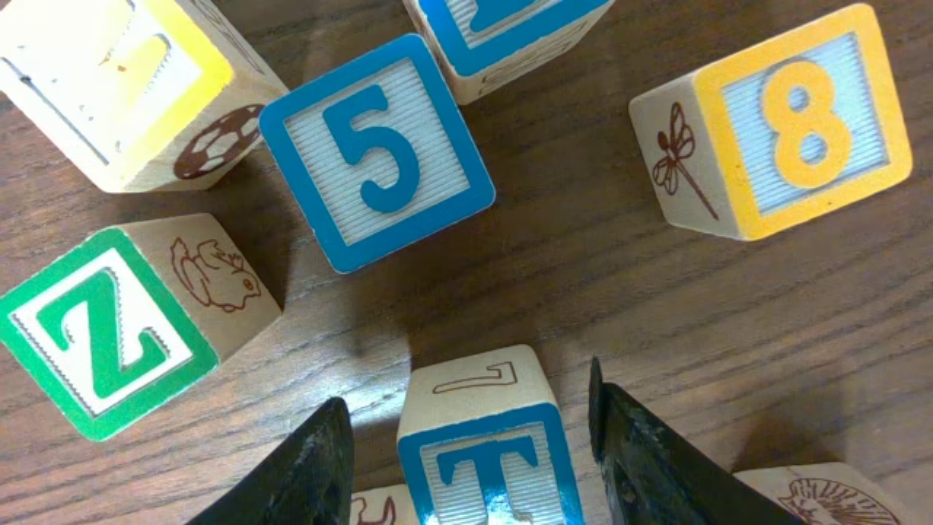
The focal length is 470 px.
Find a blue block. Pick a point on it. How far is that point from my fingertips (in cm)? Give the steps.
Where the fingertips would meet: pixel (461, 434), depth ≈ 9.5 cm
Blue block: pixel (373, 150), depth ≈ 7.5 cm
Forward = object depth − fingertip depth = 7.5 − 9.5 = -2.0 cm
Right of the fingertips ≈ -1.4 cm
Down from the fingertips ≈ -5.2 cm
Total distance = √(forward² + right² + down²) = √((-2.0)² + (-1.4)² + (-5.2)²) = 5.7 cm
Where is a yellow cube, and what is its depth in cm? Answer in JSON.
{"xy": [137, 79], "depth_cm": 7.2}
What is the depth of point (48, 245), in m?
0.107
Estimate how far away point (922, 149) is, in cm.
10.8
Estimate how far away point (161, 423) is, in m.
0.114
